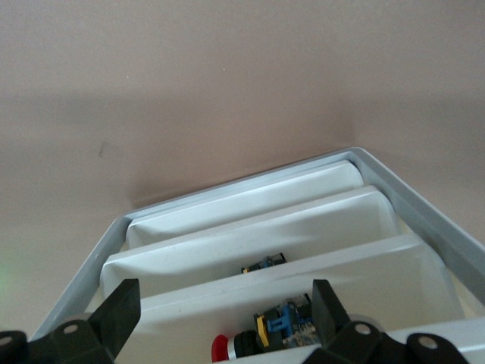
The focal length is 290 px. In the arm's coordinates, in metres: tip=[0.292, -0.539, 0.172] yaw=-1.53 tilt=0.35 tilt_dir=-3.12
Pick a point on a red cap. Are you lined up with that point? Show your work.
Red cap: at (220, 344)
Spot straight below the gripper: (235, 172)
Error right in the picture ≈ -0.009 m
Error up in the picture ≈ -0.067 m
Picture right, in the arm's axes = (cos(yaw), sin(yaw)) = (cos(-1.53), sin(-1.53)) = (0.041, -0.999)
Picture up, in the arm's axes = (-sin(yaw), cos(yaw)) = (0.999, 0.041)
Move = error right * picture right + error up * picture up = -0.009 * (0.041, -0.999) + (-0.067) * (0.999, 0.041) = (-0.067, 0.006) m
Goal = tip + move = (0.292, -0.539) + (-0.067, 0.006) = (0.225, -0.533) m
Length of the move = sqrt((-0.067)^2 + 0.006^2) = 0.067 m
Lined up (within 0.02 m)? 0.067 >= 0.02, so no
